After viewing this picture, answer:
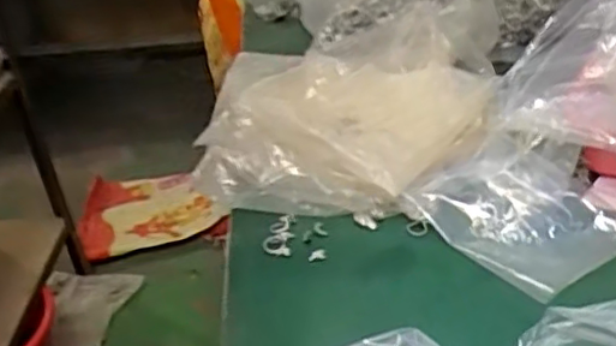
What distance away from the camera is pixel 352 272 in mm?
676

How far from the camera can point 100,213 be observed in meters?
2.167

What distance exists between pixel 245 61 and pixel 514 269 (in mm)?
580

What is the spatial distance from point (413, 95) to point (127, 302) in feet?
3.597

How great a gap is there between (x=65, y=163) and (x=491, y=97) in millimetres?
1866

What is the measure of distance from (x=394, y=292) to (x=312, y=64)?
0.517 metres

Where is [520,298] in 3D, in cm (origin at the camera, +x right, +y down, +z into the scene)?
(19.0, 11.2, 63.6)

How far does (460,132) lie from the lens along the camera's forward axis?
0.840m

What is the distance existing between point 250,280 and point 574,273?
303mm

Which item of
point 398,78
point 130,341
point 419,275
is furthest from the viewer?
point 130,341

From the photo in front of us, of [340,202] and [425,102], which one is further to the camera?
[425,102]

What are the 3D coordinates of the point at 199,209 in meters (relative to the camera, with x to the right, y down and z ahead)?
(-0.294, 0.102, 2.036)

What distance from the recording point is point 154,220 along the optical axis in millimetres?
2055

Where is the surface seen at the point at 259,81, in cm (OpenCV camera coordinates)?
(-6.7, -13.1, 107.1)

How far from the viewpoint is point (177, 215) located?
2.047m

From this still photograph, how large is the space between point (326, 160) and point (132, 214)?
4.573 ft

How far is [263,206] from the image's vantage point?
785 millimetres

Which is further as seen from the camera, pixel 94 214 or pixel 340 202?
pixel 94 214

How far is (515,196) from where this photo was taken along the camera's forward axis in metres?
0.723

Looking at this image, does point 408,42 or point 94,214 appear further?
point 94,214

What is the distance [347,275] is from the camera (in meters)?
0.673

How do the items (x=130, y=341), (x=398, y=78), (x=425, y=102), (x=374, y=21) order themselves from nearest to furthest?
(x=425, y=102) < (x=398, y=78) < (x=374, y=21) < (x=130, y=341)

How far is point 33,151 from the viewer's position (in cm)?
235.7
